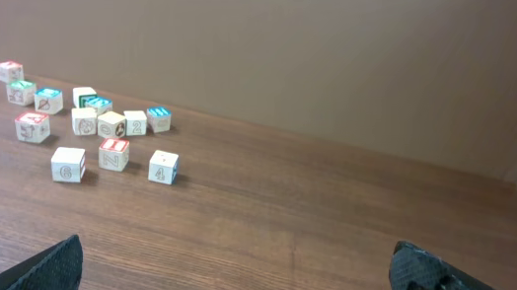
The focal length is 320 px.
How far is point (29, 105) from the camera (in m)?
0.516
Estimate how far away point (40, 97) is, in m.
0.494
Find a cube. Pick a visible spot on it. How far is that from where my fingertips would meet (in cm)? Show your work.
Where the fingertips would meet: at (236, 256), depth ≈ 9.5 cm
Cube: at (67, 159), depth ≈ 36.4 cm
Ahead = object depth − fingertip depth = 36.4 − 9.5 = 26.9 cm
Right of the fingertips ≈ -19.3 cm
Down from the fingertips ≈ -1.2 cm
Total distance = √(ahead² + right² + down²) = √(26.9² + (-19.3)² + (-1.2)²) = 33.1 cm
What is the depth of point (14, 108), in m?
0.500
